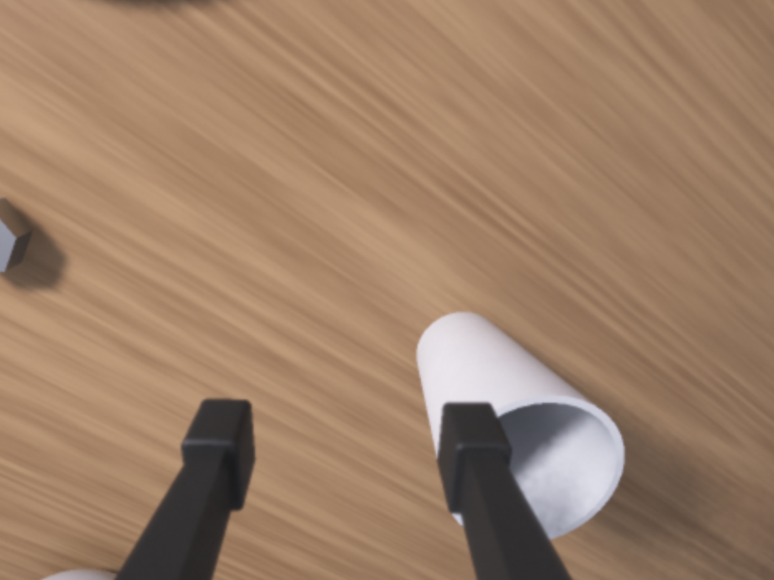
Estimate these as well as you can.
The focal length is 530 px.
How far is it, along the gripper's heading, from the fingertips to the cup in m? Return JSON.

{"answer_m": 0.121}

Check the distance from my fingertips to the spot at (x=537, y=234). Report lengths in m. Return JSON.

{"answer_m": 0.214}

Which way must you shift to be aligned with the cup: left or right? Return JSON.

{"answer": "right"}

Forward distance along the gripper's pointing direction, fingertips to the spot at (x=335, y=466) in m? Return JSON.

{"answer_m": 0.179}

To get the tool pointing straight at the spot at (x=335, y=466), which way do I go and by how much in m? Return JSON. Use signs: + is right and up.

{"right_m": -0.008, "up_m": -0.150}

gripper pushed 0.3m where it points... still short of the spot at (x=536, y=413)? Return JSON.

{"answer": false}

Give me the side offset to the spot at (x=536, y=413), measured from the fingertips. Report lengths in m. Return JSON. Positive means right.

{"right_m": 0.092}

